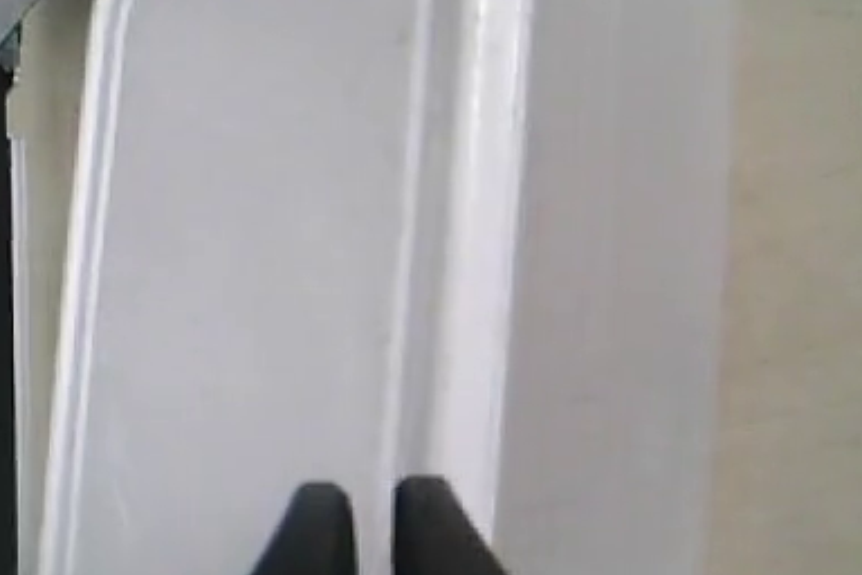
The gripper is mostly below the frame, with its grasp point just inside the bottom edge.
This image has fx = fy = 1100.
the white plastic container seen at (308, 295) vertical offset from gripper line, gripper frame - up 0.3 inches
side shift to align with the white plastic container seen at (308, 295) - left 0.3 inches
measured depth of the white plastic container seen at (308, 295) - 6.8 inches
